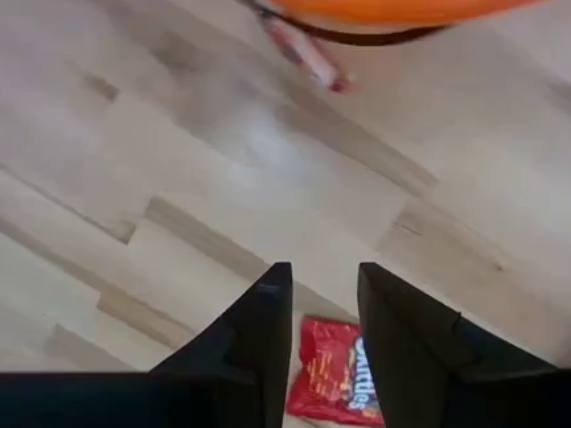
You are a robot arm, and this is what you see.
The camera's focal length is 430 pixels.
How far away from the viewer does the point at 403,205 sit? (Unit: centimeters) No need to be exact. 25 centimeters or so.
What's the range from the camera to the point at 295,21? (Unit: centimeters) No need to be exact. Roughly 22 centimeters from the viewpoint.
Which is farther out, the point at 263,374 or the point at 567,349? The point at 567,349, I'd say.
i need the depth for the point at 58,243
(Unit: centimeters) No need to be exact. It's roughly 29 centimeters from the lens.
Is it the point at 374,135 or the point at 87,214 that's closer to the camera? Should be the point at 374,135.
